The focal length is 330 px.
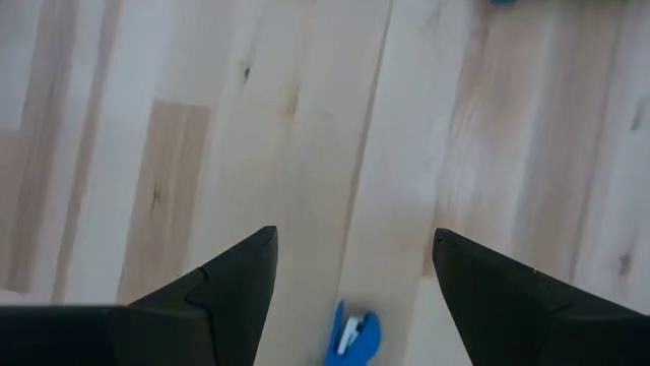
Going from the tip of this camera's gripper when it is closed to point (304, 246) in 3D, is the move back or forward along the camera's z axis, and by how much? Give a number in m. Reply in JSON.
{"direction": "forward", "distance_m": 0.082}

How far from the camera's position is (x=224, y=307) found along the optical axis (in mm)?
65

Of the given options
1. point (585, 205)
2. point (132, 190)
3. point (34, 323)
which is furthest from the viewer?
point (132, 190)

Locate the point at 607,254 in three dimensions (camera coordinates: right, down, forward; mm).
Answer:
(149, 37, 174)

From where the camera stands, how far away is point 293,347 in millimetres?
191

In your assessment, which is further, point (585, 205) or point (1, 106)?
point (1, 106)

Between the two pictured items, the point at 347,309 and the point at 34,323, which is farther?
the point at 347,309

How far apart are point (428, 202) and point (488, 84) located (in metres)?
0.073

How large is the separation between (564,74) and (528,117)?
0.029m

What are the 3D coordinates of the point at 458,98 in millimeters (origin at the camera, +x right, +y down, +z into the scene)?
(73, -48, 183)

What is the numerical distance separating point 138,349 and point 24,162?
0.244m

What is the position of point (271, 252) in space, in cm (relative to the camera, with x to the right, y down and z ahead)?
(-1.6, 1.9, 9.6)

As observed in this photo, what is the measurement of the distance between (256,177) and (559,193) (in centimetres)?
16.8

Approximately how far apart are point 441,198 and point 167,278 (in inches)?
6.64

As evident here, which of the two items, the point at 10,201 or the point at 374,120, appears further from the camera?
the point at 10,201

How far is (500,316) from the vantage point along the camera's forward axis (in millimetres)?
72

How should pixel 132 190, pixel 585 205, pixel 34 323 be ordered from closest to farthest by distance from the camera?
pixel 34 323
pixel 585 205
pixel 132 190

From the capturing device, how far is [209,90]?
0.198 meters

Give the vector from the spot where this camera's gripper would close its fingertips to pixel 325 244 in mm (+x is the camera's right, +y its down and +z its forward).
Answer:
(-12, 15, 81)

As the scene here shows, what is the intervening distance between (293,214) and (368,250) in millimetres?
48

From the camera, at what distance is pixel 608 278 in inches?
6.83

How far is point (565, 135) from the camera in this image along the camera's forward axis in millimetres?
176

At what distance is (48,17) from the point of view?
0.687ft

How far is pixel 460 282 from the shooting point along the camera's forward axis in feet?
0.290

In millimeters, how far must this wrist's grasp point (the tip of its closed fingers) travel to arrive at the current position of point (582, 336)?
65

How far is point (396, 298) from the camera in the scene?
0.185 metres

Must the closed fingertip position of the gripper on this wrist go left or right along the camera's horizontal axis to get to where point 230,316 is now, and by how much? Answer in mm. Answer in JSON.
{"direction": "left", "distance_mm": 31}
